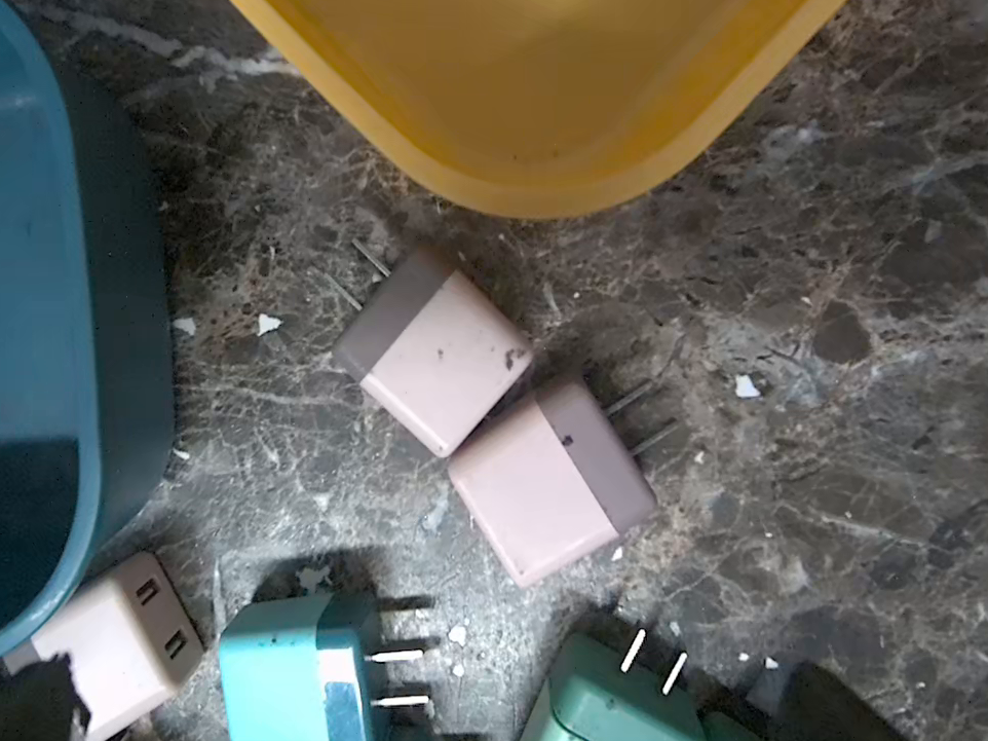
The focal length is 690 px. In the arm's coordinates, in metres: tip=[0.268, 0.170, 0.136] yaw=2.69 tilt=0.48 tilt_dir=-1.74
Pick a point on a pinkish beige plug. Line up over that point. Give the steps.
Pinkish beige plug: pixel (553, 487)
Going straight down, the gripper lands at: (471, 490)
Offset right in the image ≈ 0.022 m
Offset up in the image ≈ 0.002 m
Image right, in the arm's axes = (cos(yaw), sin(yaw)) = (cos(2.69), sin(2.69)) = (-0.900, 0.436)
Image up, in the arm's axes = (-sin(yaw), cos(yaw)) = (-0.436, -0.900)
Move = offset right × image right + offset up × image up = 0.022 × (-0.900, 0.436) + 0.002 × (-0.436, -0.900) = (-0.021, 0.008) m
Target = tip + move = (0.268, 0.170) + (-0.021, 0.008) = (0.247, 0.178) m
Distance to move = √((-0.021)² + 0.008²) = 0.022 m
Lined up before the move (within 0.02 m)? 0.022 ≥ 0.02, so no
